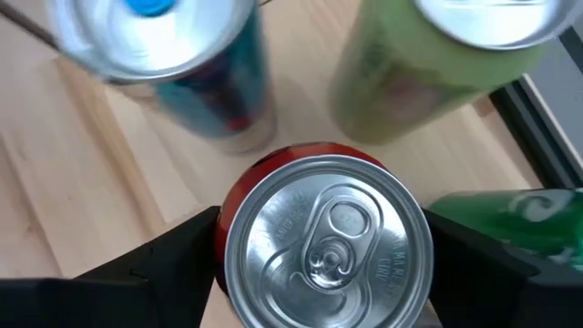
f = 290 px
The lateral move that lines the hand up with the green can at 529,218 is 8.0 centimetres to the right.
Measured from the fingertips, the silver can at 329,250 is 3.5 centimetres away.
